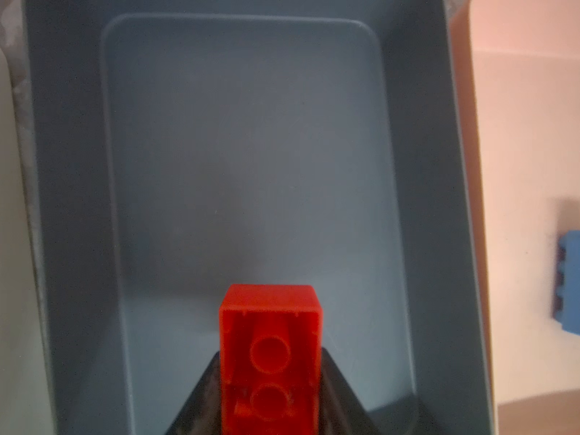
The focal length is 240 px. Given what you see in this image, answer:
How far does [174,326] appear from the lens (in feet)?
0.415

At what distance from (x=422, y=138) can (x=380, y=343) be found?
11.6cm

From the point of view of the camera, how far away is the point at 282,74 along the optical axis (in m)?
0.151

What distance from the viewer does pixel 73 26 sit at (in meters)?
0.106

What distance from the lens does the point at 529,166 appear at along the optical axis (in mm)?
190

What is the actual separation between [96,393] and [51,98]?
0.119m

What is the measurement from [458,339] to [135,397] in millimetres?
172

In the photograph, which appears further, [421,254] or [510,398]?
[510,398]

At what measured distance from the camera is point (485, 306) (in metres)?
0.127

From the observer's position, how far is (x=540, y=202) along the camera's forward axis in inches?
7.49

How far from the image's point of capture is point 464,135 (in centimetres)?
13.4

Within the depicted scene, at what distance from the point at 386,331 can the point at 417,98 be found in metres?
0.130

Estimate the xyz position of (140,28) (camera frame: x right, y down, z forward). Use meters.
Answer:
(-0.083, -0.098, 0.132)

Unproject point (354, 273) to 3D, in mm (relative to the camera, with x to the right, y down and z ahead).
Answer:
(39, 32, 153)

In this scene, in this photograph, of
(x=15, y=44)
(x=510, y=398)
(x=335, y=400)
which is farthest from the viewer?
(x=510, y=398)

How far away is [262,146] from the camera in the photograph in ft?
0.476

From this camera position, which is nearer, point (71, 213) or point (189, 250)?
point (71, 213)

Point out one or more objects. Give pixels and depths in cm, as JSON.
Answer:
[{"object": "red brick", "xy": [270, 339], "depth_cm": 7.4}, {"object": "dark grey tray", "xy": [249, 131], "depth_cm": 14.4}]
